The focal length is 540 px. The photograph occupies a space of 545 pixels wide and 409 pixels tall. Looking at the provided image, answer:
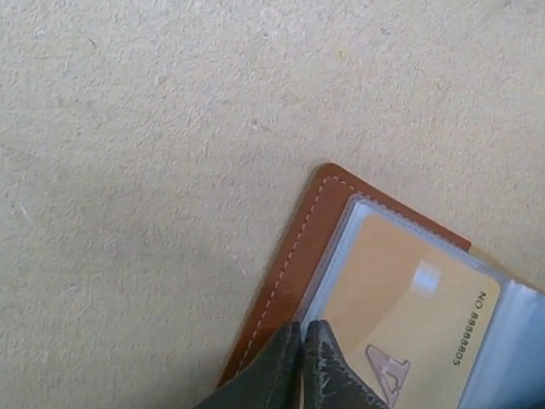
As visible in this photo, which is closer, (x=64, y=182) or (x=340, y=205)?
(x=64, y=182)

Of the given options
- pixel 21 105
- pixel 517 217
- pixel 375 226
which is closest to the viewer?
pixel 21 105

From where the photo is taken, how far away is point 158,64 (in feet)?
0.464

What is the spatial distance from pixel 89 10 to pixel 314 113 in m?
0.062

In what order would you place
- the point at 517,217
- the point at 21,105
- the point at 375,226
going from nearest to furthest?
the point at 21,105, the point at 375,226, the point at 517,217

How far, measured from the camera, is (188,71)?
0.144 m

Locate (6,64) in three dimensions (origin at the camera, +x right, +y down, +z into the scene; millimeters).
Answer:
(-59, -31, 130)

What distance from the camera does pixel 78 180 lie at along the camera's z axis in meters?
0.135

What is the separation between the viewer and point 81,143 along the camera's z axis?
0.136m

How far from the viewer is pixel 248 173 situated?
0.150m

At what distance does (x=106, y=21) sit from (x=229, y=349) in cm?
8.8

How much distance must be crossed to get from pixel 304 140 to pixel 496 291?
0.079 m

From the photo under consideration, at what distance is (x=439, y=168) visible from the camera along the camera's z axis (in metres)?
0.172

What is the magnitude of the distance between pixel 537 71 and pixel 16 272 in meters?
0.174

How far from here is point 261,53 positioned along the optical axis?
151 mm

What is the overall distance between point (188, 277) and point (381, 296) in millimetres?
55

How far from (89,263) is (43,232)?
0.012m

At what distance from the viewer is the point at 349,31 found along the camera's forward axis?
0.160 m

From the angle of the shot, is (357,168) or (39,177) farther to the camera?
(357,168)

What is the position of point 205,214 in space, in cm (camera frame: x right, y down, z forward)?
(-1.7, 0.3, 14.6)

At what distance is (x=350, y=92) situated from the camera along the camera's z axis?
160mm

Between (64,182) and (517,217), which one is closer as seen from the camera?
(64,182)

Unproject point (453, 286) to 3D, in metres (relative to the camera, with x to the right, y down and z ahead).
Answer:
(0.056, 0.025, 0.162)
